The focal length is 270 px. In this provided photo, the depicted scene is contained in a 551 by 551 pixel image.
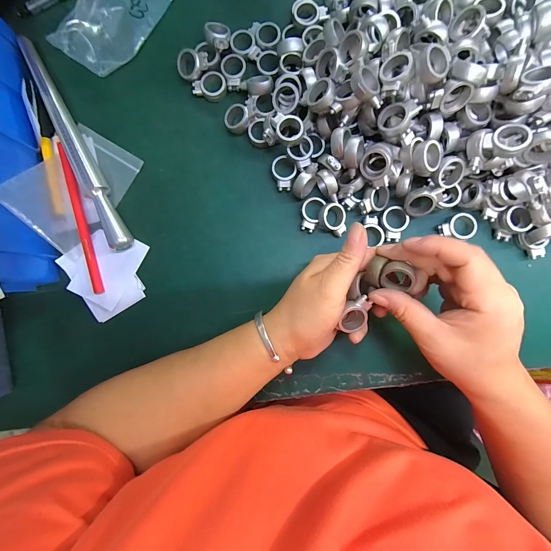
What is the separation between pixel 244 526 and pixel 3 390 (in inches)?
11.02

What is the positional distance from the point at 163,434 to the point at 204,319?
0.103 m

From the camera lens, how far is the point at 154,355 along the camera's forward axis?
0.274m

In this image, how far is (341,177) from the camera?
265mm

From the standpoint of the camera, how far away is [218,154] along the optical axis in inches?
10.93

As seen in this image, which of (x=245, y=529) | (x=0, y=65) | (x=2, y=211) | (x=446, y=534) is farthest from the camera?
(x=0, y=65)

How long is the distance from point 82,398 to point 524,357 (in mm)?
401

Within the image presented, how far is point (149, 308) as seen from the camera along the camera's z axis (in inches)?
10.91

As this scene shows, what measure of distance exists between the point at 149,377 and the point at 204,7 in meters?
0.376

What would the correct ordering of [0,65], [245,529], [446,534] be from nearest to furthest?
[245,529] → [446,534] → [0,65]

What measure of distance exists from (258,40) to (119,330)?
1.073 feet

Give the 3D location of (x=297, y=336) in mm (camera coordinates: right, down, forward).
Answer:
(16, 45, 198)

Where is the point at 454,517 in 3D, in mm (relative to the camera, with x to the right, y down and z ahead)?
(112, 152, 170)

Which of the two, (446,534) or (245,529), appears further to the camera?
(446,534)

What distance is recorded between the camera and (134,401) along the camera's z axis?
0.665 feet

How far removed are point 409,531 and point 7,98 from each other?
464mm

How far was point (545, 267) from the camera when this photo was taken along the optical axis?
0.868 feet

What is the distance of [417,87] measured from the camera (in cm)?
22.6

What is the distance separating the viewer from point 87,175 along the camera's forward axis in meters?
0.259

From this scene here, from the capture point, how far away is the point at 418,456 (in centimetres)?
20.9

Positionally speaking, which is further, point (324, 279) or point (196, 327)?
point (196, 327)

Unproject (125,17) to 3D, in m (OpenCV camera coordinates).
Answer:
(-0.150, -0.258, 0.271)

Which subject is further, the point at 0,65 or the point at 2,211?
the point at 0,65
